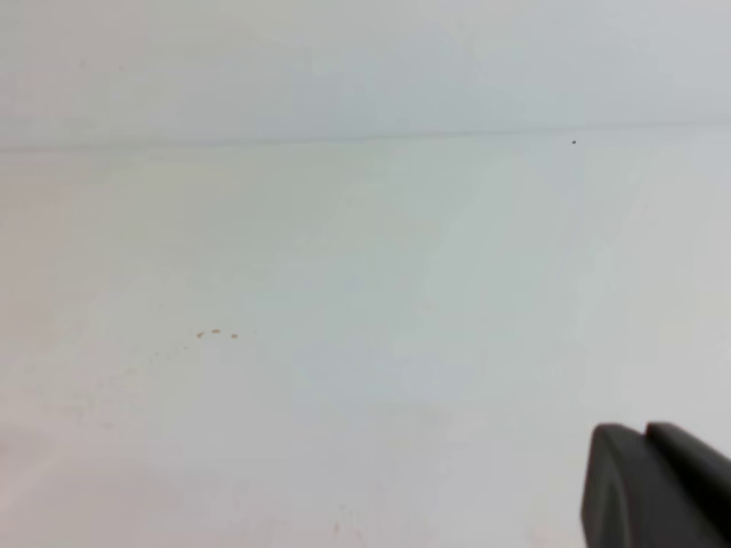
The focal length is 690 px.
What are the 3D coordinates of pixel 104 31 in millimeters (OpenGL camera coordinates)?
(-180, 191, -508)

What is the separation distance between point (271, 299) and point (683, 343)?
22.1 centimetres

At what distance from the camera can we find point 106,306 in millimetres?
388

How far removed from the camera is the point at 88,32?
1.667 feet

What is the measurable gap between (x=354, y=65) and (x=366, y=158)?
0.227 ft

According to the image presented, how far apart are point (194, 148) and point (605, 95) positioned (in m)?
0.325

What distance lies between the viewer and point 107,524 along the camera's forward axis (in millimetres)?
280

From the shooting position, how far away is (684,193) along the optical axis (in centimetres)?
47.0

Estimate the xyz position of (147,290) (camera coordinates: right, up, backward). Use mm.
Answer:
(-118, 2, -401)

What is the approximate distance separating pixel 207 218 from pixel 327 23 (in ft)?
0.563

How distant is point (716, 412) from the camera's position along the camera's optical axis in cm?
32.2

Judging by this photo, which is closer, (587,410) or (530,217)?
(587,410)

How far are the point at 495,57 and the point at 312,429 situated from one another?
0.343 metres

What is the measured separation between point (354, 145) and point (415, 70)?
7.3cm

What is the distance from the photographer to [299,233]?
45.2 cm

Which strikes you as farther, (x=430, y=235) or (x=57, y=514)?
(x=430, y=235)

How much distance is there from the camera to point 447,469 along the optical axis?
30.4 cm

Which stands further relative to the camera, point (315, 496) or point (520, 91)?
point (520, 91)

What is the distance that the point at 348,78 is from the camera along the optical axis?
53.5 centimetres

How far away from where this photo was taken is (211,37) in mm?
515

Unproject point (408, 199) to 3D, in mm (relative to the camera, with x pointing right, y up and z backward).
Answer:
(39, 67, -488)
